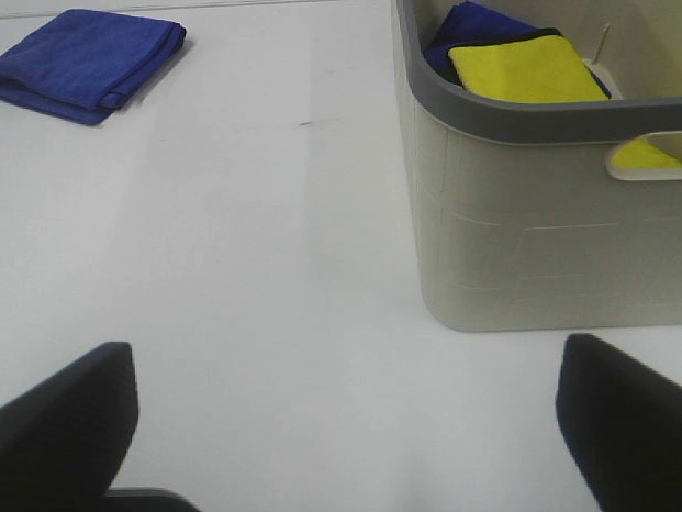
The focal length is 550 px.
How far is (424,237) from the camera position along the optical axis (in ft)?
1.146

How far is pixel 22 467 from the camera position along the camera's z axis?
8.1cm

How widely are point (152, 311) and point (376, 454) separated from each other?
0.666ft

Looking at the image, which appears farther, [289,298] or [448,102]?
[289,298]

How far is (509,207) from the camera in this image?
0.898 feet

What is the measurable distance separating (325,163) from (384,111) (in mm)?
94

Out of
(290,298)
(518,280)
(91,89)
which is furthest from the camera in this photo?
(91,89)

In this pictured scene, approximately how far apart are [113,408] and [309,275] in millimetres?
333

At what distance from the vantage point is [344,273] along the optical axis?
0.440 metres

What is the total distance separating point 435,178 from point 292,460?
0.199m

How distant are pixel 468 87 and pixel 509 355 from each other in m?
0.216

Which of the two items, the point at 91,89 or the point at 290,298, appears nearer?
the point at 290,298

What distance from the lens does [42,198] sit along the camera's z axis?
1.696 feet

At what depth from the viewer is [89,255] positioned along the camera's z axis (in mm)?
470

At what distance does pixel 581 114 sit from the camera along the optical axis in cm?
22.0

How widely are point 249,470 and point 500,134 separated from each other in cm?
25.5

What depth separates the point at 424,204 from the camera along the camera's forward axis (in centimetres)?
32.2

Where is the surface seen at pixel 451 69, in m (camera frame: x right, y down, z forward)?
(0.095, -0.159, 0.464)

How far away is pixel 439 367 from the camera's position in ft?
1.264

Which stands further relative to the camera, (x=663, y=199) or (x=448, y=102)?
(x=663, y=199)

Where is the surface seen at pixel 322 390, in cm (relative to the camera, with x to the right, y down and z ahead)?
(-1.3, 9.2, 38.1)

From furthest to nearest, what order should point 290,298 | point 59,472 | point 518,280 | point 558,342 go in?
point 290,298 > point 558,342 > point 518,280 > point 59,472

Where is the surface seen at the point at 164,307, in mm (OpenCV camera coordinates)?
(-138, 40, 432)
